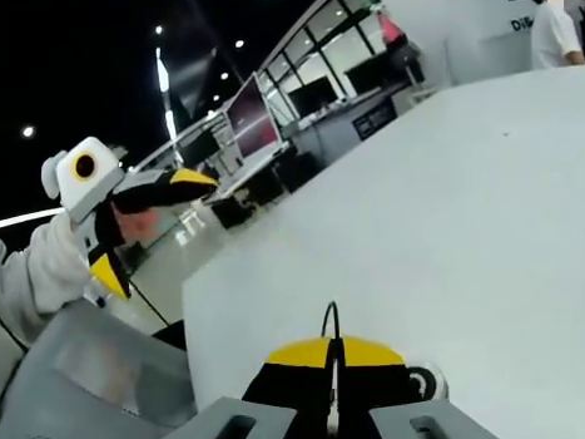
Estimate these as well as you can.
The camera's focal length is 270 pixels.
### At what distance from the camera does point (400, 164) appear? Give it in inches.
18.3 in.

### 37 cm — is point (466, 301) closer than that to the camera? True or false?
True.

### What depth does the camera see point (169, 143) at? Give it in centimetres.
467.3 cm.

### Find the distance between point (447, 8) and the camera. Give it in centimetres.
133.1 cm.

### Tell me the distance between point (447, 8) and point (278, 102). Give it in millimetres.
3647 mm.

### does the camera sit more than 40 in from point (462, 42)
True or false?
True.

